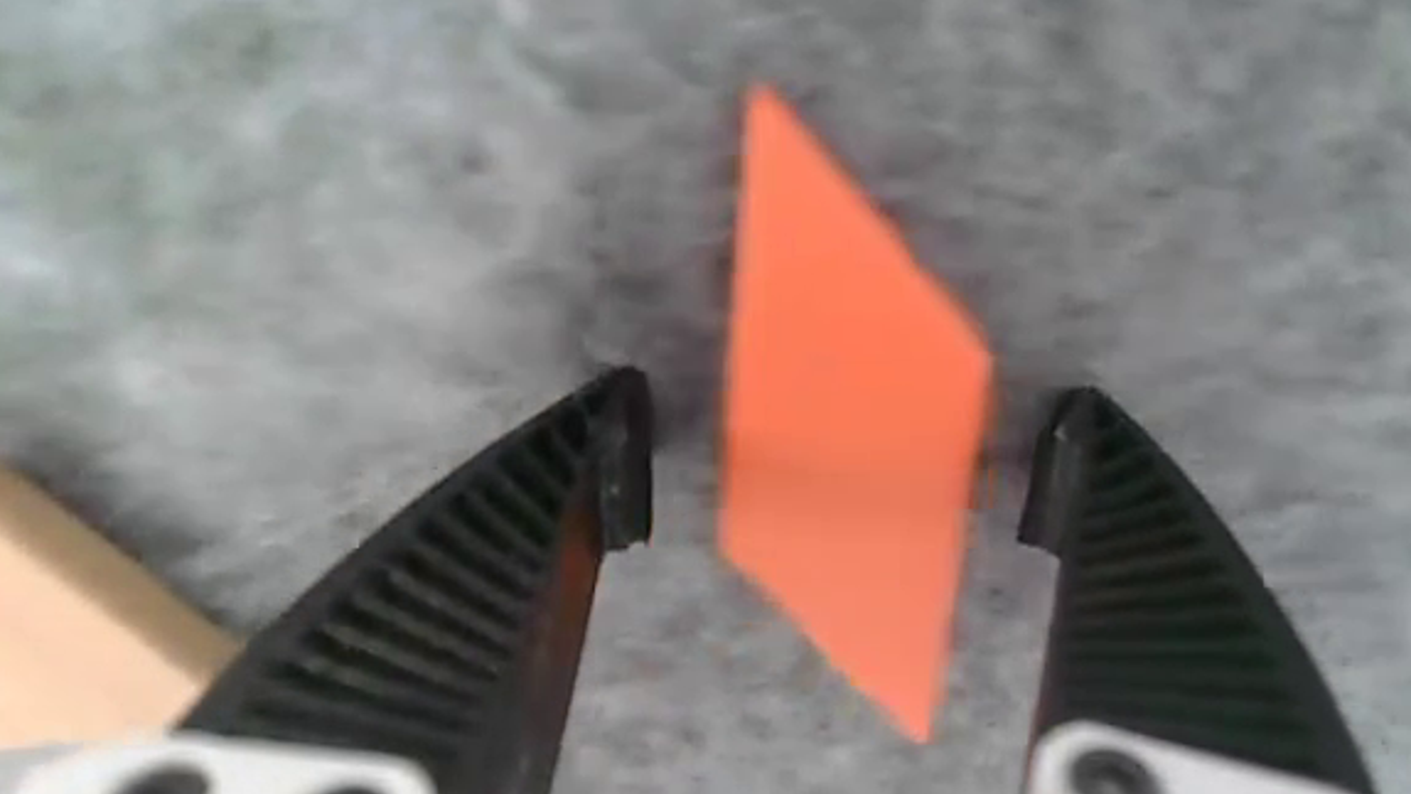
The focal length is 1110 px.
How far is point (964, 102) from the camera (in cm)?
11.2
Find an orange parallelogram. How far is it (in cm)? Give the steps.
Position in the image: (846, 404)
Endpoints: (724, 405), (989, 424)
Span in the image = √((989 − 724)² + (424 − 405)²) = 266 px
Real span ≈ 2.9 cm
Distance = focal length × real span ÷ span in the image = 1110 × 2.9 ÷ 266 = 12.1 cm
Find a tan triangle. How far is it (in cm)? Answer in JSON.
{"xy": [25, 615], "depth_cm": 12.0}
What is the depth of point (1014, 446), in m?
0.12
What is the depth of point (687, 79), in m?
0.11
